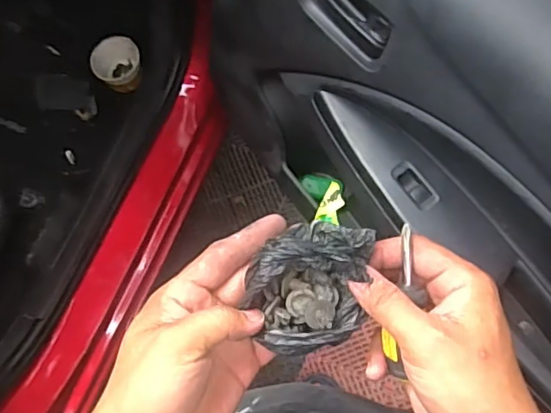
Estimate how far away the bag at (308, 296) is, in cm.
35.1
